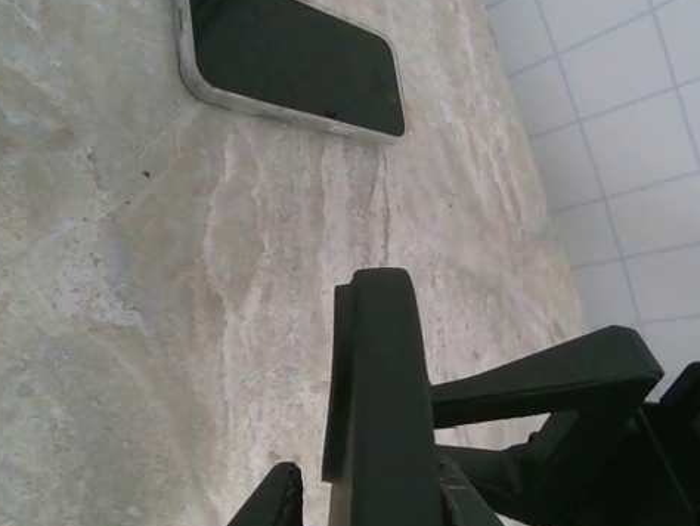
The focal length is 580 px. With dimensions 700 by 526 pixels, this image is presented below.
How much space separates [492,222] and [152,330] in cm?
29.5

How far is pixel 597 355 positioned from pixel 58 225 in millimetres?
193

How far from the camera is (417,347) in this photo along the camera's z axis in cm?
8.9

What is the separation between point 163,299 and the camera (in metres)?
0.245

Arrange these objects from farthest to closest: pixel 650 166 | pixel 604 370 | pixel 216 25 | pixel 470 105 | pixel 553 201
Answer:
1. pixel 553 201
2. pixel 650 166
3. pixel 470 105
4. pixel 216 25
5. pixel 604 370

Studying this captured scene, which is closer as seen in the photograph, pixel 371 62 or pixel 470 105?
pixel 371 62

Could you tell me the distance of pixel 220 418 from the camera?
0.252m

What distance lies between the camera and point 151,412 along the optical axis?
9.06 inches

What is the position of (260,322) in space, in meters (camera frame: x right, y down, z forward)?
(-0.043, 0.029, 0.278)

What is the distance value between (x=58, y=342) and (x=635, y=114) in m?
0.518

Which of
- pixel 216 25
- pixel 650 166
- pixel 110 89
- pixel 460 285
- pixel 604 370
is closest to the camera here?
pixel 604 370

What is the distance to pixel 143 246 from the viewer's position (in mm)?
244

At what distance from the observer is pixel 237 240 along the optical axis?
27.8 centimetres

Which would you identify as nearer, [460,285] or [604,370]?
[604,370]

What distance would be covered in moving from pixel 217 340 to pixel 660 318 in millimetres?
484

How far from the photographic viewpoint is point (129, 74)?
0.256 meters

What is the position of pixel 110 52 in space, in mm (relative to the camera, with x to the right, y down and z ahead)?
(-103, -90, 252)

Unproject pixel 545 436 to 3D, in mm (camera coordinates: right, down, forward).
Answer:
(53, 47, 153)

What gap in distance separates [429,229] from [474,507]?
1.066ft

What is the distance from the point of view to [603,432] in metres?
0.144

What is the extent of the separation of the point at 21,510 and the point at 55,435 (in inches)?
1.03

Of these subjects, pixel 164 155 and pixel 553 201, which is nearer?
pixel 164 155

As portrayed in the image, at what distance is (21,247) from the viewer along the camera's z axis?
0.210 metres
